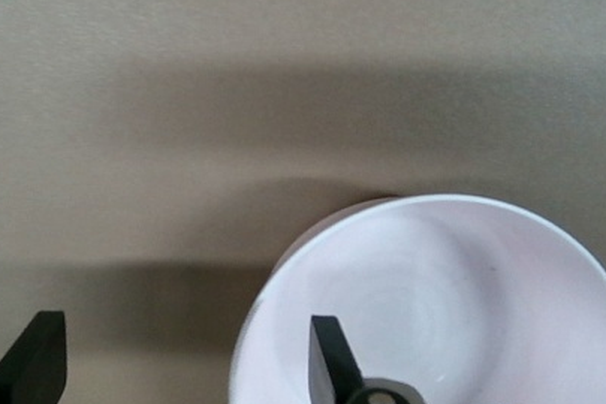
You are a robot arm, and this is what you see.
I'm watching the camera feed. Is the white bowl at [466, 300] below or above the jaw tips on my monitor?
Above

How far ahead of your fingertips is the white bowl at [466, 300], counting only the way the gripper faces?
About 3.7 cm

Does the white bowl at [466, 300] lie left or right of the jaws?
Right

